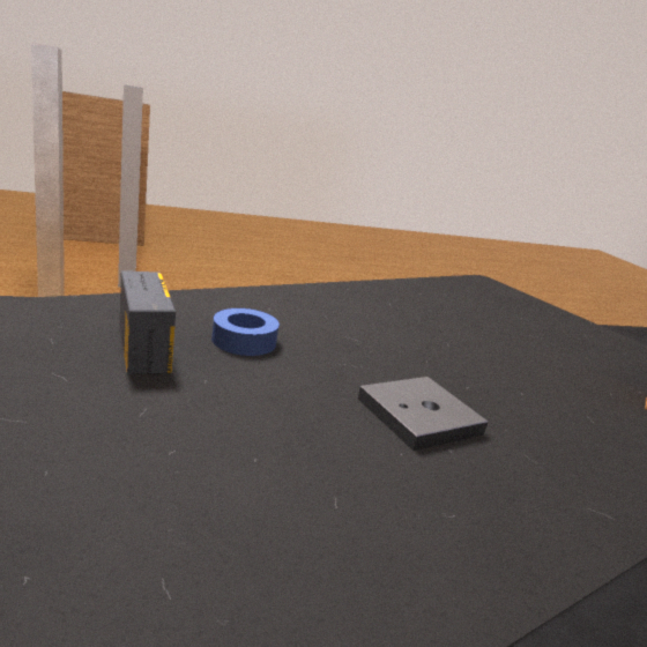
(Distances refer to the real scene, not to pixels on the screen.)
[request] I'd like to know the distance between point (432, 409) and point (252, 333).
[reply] 15.1 cm
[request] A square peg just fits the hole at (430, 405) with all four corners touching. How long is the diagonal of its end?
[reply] 1.3 cm
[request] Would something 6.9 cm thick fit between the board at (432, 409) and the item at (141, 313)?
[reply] Yep
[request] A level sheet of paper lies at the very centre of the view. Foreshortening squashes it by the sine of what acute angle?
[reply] 22 deg
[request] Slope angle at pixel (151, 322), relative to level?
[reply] 90 deg
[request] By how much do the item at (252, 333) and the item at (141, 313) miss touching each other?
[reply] 4.0 cm
